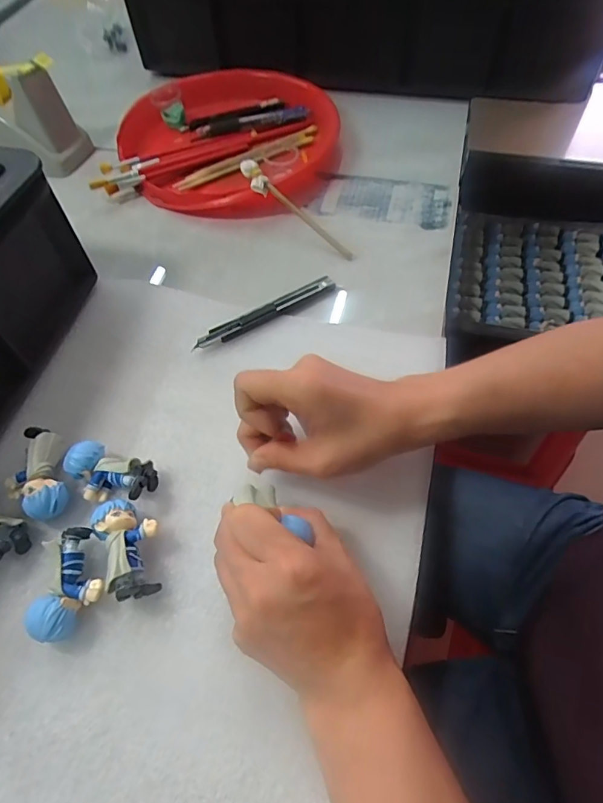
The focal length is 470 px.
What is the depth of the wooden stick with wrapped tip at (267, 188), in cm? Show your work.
Edges: (244, 160), (349, 261)
Actual span ≈ 14.3 cm
Apparent span = √((349 - 244)² + (261 - 160)²) = 146 px
Distance = focal length · actual span / apparent span = 470 · 14.3 / 146 = 46.0 cm
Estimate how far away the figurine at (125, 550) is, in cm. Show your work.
Edges: (116, 498), (140, 598)
Actual span ≈ 6.4 cm
Apparent span = √((140 - 116)² + (598 - 498)²) = 103 px
Distance = focal length · actual span / apparent span = 470 · 6.4 / 103 = 29.2 cm
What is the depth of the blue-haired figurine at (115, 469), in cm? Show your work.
Edges: (64, 457), (155, 490)
Actual span ≈ 6.7 cm
Apparent span = √((155 - 64)² + (490 - 457)²) = 97 px
Distance = focal length · actual span / apparent span = 470 · 6.7 / 97 = 32.5 cm
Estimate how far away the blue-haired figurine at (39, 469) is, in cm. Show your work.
Edges: (37, 427), (37, 521)
Actual span ≈ 6.4 cm
Apparent span = 521 - 427 = 94 px
Distance = focal length · actual span / apparent span = 470 · 6.4 / 94 = 32.0 cm
